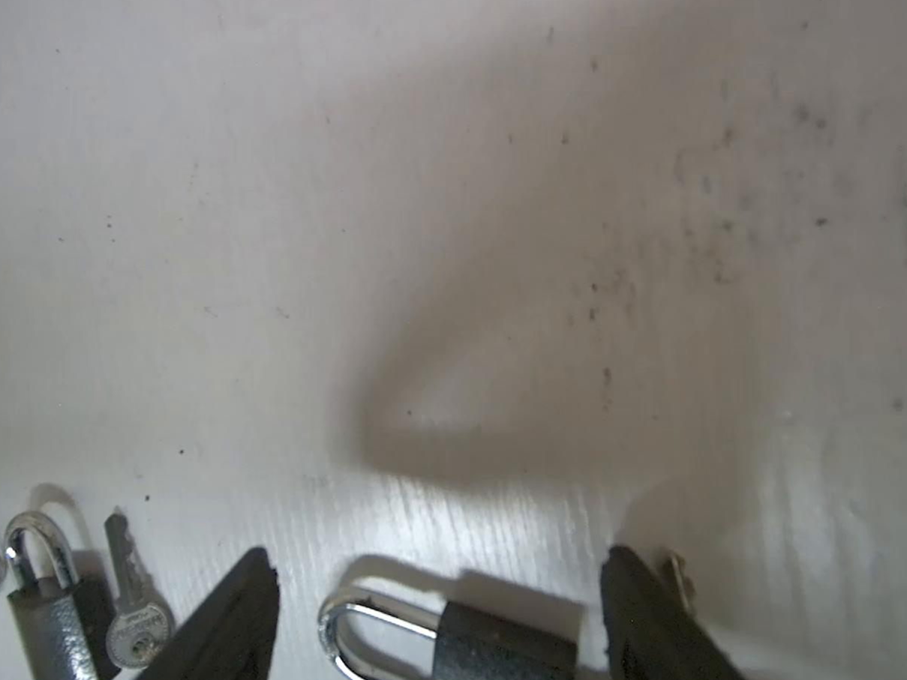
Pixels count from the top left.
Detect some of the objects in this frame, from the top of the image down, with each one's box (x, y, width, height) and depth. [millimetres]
1. silver key: [105, 513, 66, 156]; 147 mm
2. silver key: [658, 552, 38, 66]; 96 mm

